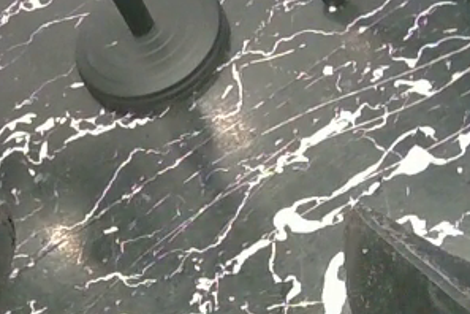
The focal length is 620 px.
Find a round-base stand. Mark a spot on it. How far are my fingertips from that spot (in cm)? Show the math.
Where the fingertips would meet: pixel (175, 219), depth: about 14.9 cm
Round-base stand: pixel (146, 73), depth: about 41.2 cm
Ahead = object depth - fingertip depth = 41.2 - 14.9 = 26.3 cm
Right of the fingertips: about -2.2 cm
Down from the fingertips: about -6.1 cm
Distance = sqrt(ahead^2 + right^2 + down^2) = sqrt(26.3^2 + (-2.2)^2 + (-6.1)^2) = 27.1 cm
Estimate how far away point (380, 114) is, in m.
0.361
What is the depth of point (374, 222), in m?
0.127
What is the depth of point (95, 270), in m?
0.368
